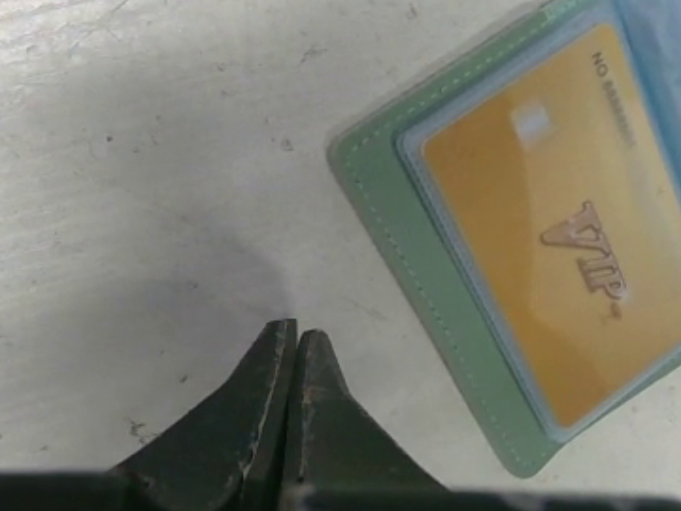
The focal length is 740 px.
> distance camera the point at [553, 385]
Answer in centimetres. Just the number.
18.7
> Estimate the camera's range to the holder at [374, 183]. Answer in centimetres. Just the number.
16.5
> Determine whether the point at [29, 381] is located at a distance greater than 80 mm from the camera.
Yes
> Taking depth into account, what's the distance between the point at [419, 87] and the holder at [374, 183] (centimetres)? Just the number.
2.3
